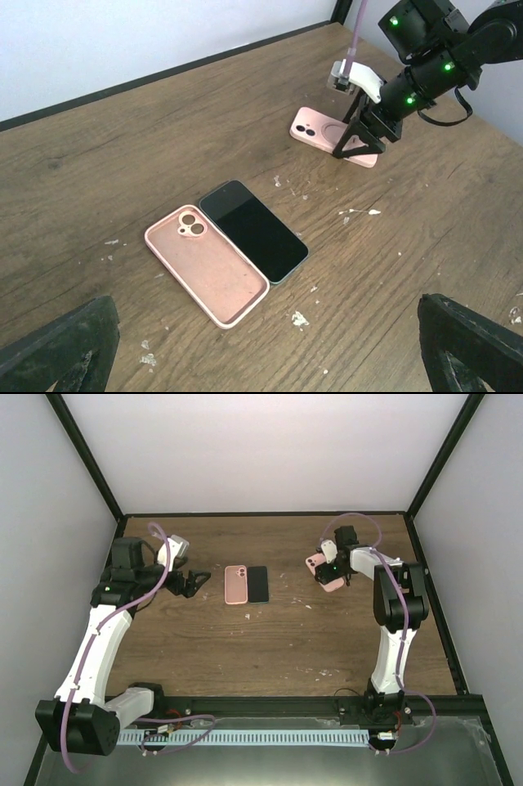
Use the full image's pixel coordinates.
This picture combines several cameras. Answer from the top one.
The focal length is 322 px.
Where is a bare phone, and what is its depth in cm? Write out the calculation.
Location: (253, 228)
Opposite edges: (216, 189), (293, 270)
Apparent span = sqrt((293 - 216)^2 + (270 - 189)^2) = 112 px
Physical span ≈ 14.8 cm
Distance from the camera = focal length * physical span / apparent span = 322 * 14.8 / 112 = 42.6 cm
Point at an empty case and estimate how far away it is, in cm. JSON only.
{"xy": [208, 265], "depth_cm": 37.8}
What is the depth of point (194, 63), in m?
0.626
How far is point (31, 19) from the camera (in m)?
0.408
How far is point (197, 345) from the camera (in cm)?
32.9
